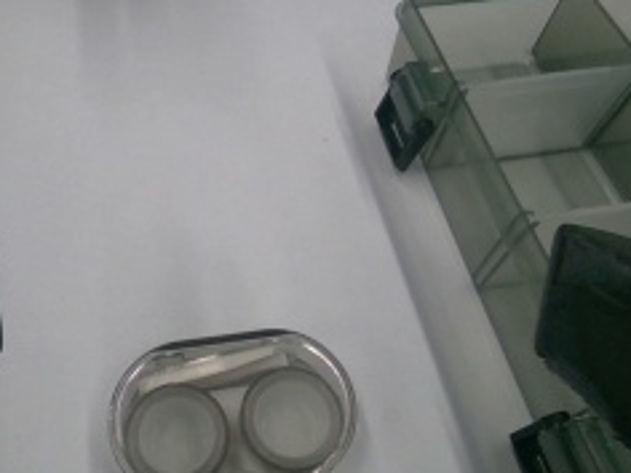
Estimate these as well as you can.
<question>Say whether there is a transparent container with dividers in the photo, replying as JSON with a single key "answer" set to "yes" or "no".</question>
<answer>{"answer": "yes"}</answer>
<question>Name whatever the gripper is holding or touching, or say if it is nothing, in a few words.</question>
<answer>Nothing that can be seen</answer>
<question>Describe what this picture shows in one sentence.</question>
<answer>A small silver-rimmed case with two round lids sits on a white surface near a clear compartmented box with dark latches, with a dark object partly in view at the right edge.</answer>
<question>So how far away from us is the box at 586,86 in this picture in millimetres?</question>
<answer>199 millimeters.</answer>
